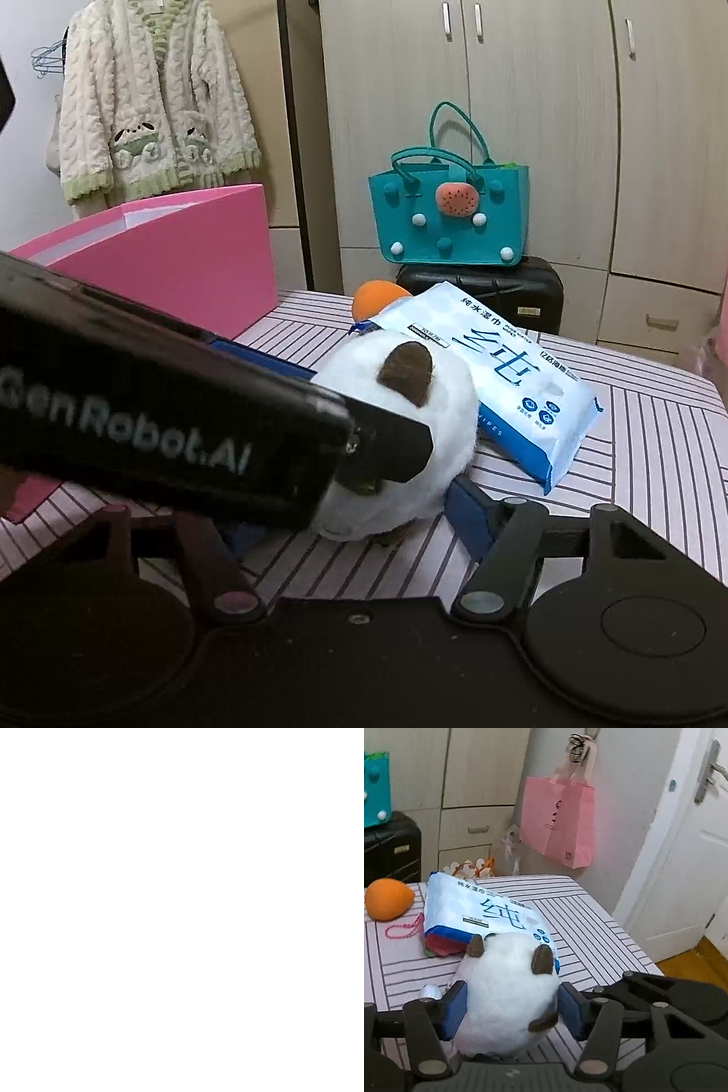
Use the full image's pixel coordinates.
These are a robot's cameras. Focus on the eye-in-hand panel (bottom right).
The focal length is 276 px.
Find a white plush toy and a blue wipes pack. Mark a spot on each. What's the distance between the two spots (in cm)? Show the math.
White plush toy: at (508, 976), depth ≈ 14.2 cm
Blue wipes pack: at (486, 917), depth ≈ 21.9 cm
Offset in the image plane ≈ 3.7 cm
Depth offset = 21.9 - 14.2 = 7.7 cm
Straight-line distance = sqrt(offset in the image plane^2 + depth offset^2) = sqrt(3.7^2 + 7.7^2) = 8.5 cm
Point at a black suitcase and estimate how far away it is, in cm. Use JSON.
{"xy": [364, 858], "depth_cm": 68.9}
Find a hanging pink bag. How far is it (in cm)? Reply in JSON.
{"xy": [556, 821], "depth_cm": 84.3}
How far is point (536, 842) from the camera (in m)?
0.941
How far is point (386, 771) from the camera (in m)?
0.603
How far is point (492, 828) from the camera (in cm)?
115.5
